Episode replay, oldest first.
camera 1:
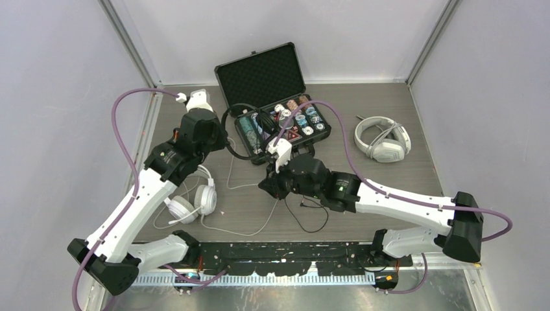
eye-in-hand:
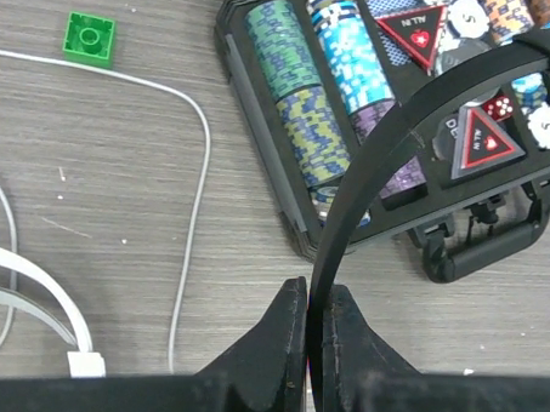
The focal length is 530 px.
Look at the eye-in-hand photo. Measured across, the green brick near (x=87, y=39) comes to 1.5 inches.
